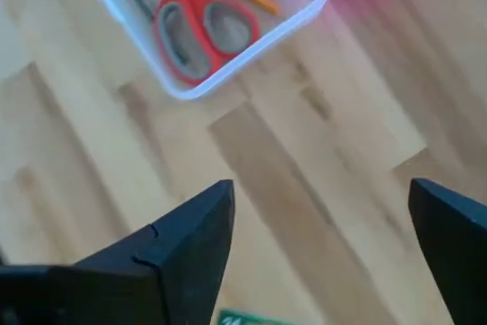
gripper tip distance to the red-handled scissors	18.7 centimetres
